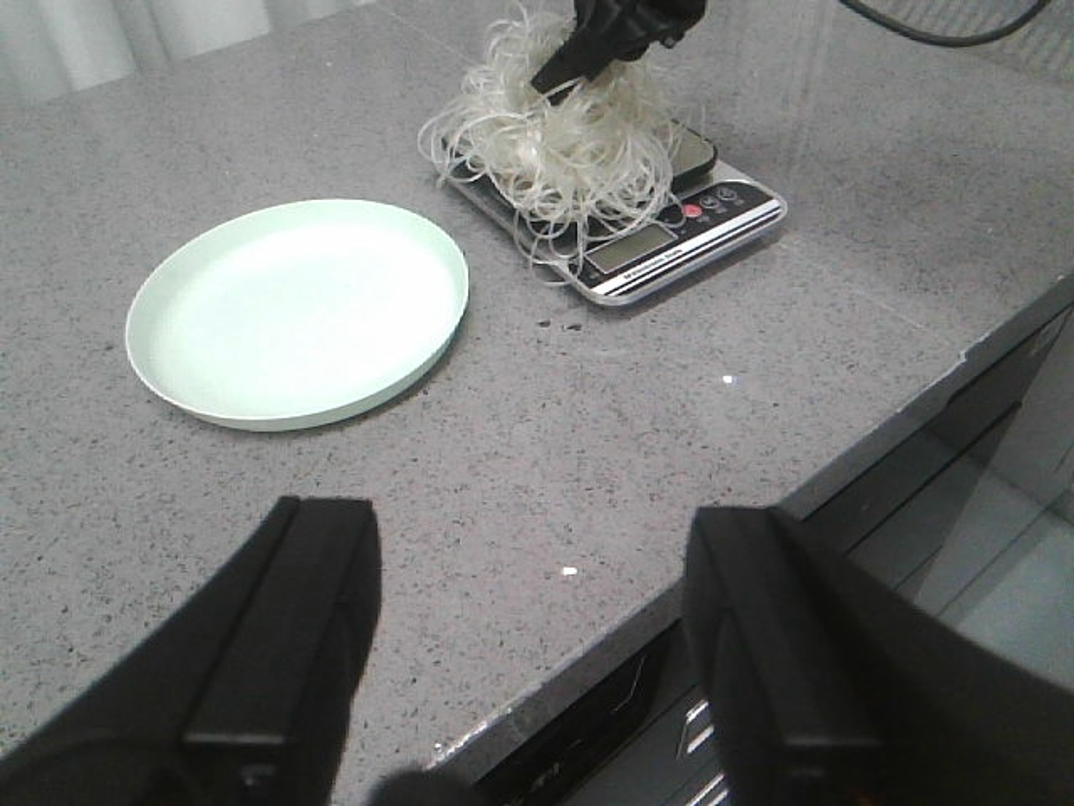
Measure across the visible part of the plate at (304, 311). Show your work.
Physical size: about 17.9 cm
Edge pixels: (130, 357), (467, 273)
Apparent size = sqrt((467 - 130)^2 + (357 - 273)^2) = 347 px
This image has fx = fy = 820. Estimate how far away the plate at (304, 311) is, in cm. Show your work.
Depth = focal length * physical size / apparent size = 820 * 17.9 / 347 = 42.3 cm
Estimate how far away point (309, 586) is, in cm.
9.2
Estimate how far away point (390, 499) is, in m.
0.377
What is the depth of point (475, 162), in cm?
51.1
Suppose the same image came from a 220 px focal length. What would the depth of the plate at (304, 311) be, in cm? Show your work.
Depth = focal length * physical size / apparent size = 220 * 17.9 / 347 = 11.3 cm
